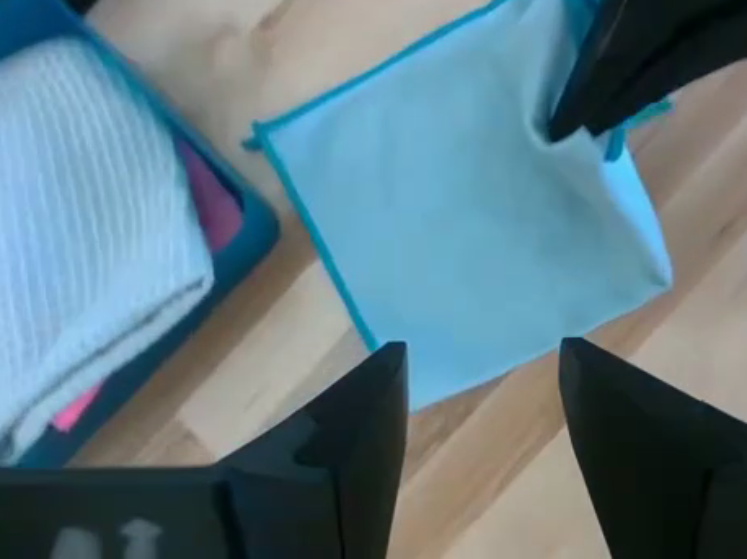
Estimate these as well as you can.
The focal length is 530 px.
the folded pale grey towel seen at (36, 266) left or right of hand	left
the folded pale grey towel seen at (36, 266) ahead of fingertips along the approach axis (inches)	6
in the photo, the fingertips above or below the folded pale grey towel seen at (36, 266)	below
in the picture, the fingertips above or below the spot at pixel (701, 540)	above
